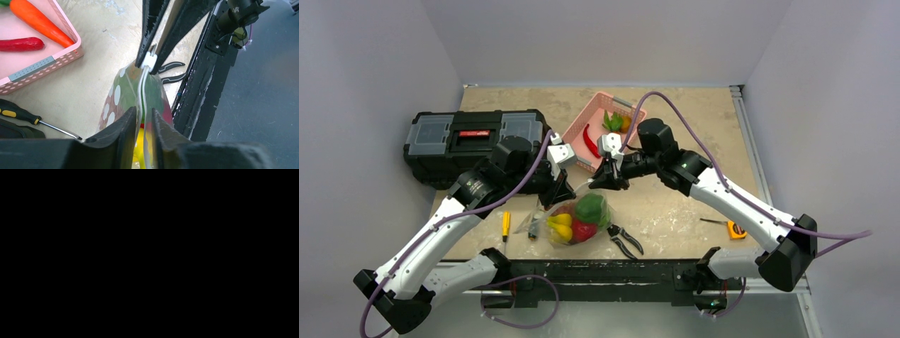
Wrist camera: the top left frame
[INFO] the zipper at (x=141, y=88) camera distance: 129 mm.
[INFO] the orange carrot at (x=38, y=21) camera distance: 345 mm.
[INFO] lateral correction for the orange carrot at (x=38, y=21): Left by 251 mm.
